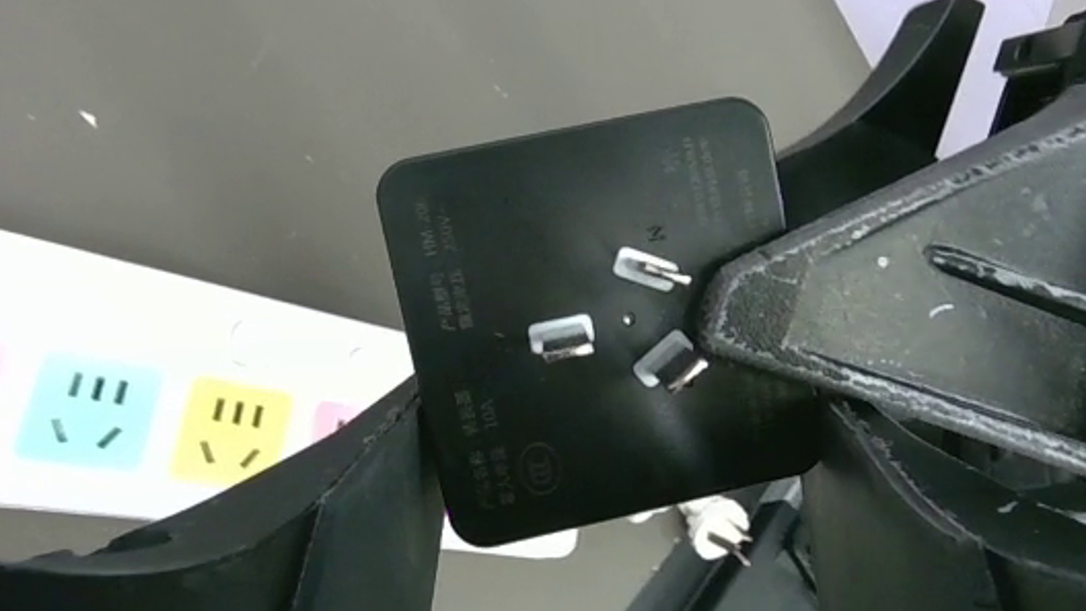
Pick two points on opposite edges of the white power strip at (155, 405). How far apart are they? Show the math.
True size ≈ 7.8 cm
Endpoints: (127, 518), (187, 278)
Apparent size = √((187 − 127)² + (518 − 278)²) = 247 px
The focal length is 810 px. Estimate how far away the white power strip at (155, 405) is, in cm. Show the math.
Distance from the camera = focal length × true size ÷ apparent size = 810 × 7.8 ÷ 247 = 25.6 cm
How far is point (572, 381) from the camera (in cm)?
12.2
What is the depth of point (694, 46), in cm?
51.5
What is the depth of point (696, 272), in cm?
12.2
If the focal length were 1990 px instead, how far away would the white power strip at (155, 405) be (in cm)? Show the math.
Distance from the camera = focal length × true size ÷ apparent size = 1990 × 7.8 ÷ 247 = 62.8 cm
